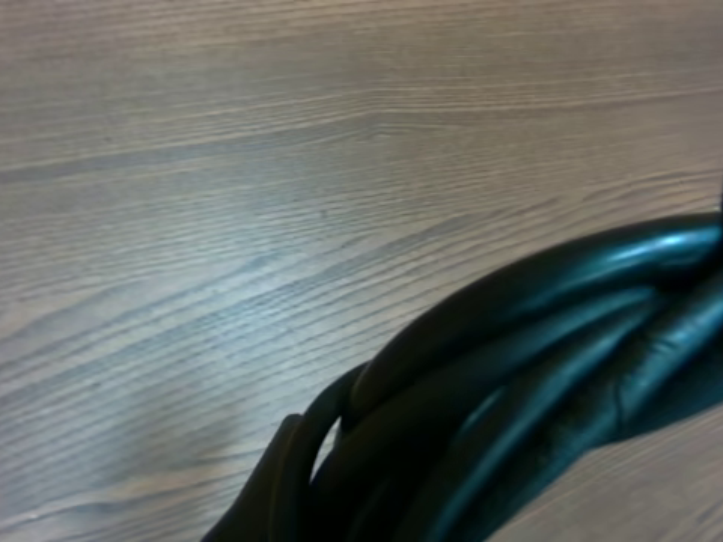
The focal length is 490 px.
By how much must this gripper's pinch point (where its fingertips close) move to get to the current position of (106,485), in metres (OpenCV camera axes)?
(-0.147, 0.093, 0.187)

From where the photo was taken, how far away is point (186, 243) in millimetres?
334

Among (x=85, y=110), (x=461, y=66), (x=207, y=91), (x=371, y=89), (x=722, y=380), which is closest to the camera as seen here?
(x=722, y=380)

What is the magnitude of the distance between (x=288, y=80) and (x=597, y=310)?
37.5cm

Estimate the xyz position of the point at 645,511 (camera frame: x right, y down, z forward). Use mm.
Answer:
(224, 190, 390)

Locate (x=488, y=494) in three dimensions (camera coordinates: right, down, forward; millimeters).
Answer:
(16, 29, 63)

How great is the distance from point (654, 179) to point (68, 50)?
0.528m

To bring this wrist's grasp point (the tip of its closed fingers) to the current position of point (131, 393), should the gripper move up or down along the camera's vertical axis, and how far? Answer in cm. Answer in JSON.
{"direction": "down", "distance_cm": 4.3}

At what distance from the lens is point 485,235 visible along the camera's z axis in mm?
412

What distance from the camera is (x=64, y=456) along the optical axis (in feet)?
0.916

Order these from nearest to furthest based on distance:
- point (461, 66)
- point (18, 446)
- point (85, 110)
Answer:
1. point (18, 446)
2. point (85, 110)
3. point (461, 66)

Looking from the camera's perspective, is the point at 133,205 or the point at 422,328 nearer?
the point at 422,328

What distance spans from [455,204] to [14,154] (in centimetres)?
32.4

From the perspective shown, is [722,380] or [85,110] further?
[85,110]

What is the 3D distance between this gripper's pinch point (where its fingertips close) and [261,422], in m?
0.241

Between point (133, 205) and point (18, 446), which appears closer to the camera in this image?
point (18, 446)

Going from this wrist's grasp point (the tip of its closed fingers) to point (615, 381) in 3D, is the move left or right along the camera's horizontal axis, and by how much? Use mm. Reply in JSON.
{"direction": "right", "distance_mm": 36}

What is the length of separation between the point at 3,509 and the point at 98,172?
213mm

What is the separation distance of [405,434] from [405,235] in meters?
0.325

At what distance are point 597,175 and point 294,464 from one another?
47.4 centimetres

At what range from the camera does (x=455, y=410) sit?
0.067 meters

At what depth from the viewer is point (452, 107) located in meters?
0.437

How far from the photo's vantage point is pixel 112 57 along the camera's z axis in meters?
0.353

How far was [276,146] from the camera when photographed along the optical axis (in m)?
0.375

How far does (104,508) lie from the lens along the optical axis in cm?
27.9

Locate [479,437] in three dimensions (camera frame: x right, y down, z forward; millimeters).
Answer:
(15, 22, 64)

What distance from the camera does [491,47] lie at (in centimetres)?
47.2
